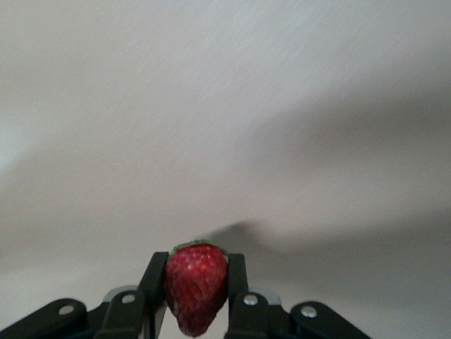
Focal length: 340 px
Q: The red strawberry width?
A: That'd be about 0.024 m.
